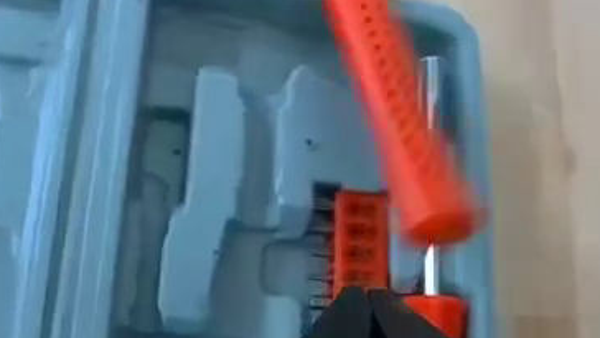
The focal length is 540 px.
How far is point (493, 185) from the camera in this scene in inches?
8.12

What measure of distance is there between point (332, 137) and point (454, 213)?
0.170 feet

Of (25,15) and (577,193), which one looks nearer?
(25,15)

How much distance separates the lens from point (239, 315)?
0.151m

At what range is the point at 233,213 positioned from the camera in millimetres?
158

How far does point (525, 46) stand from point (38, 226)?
0.657 feet

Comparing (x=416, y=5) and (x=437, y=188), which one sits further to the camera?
(x=416, y=5)

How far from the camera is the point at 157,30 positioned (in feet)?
0.577

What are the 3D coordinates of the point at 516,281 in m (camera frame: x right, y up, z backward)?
(0.081, -0.042, -0.195)

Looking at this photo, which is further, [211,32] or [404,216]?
[211,32]

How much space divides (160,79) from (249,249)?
60 mm

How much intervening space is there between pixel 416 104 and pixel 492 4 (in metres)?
0.112

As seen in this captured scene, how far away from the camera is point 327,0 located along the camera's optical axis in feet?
0.573

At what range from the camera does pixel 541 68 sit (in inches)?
9.05

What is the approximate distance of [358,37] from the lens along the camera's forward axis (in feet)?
0.525

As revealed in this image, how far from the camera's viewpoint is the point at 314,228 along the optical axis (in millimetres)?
164

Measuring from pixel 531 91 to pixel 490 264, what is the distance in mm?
92

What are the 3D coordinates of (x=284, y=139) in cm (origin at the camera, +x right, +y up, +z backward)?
(-0.5, 0.9, -16.7)

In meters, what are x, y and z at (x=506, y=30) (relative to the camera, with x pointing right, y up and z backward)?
(0.088, 0.059, -0.232)

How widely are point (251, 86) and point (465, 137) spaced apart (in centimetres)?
7.2

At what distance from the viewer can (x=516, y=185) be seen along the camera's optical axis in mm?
209
